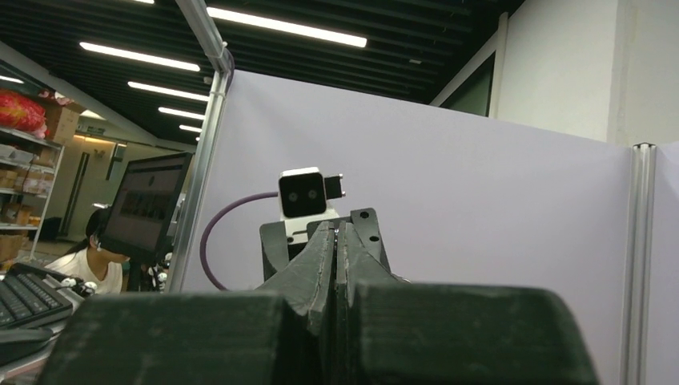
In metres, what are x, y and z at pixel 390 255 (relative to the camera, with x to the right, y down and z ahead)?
(0.121, 0.145, 0.768)

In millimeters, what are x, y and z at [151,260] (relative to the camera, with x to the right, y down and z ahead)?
(-308, 116, 570)

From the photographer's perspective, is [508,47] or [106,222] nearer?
[106,222]

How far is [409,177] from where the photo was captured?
79.1cm

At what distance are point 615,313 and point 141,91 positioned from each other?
497.3cm

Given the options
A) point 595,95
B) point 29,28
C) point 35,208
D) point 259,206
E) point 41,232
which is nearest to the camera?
point 259,206

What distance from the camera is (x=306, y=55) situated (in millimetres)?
3153

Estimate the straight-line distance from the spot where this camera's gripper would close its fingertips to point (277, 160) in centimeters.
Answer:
64.4

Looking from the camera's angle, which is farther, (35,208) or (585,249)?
(35,208)

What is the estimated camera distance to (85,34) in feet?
11.246

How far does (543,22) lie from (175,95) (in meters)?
4.003

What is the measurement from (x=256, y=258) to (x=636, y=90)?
4.575 ft

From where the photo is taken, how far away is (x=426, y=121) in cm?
80.8

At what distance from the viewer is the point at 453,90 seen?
292.3 centimetres

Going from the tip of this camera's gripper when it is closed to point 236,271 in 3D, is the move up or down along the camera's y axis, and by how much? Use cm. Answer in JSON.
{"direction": "down", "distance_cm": 15.6}

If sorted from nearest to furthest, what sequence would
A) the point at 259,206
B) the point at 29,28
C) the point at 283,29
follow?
the point at 259,206 → the point at 283,29 → the point at 29,28

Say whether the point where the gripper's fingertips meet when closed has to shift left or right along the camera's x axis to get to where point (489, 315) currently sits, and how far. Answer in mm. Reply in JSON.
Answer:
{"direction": "right", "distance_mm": 20}

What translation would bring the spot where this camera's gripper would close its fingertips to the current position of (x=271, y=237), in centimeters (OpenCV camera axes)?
(-4.6, 1.9, 12.6)

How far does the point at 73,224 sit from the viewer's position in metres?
4.587

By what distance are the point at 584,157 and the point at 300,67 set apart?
9.574ft

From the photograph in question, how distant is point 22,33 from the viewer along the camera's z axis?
3.564m

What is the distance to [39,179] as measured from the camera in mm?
4028

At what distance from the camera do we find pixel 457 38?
2.566 metres

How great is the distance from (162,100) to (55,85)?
1.215m

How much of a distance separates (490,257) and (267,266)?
670 millimetres

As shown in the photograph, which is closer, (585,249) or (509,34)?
(585,249)

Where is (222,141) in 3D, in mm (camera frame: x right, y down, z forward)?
(-254, -110, 773)
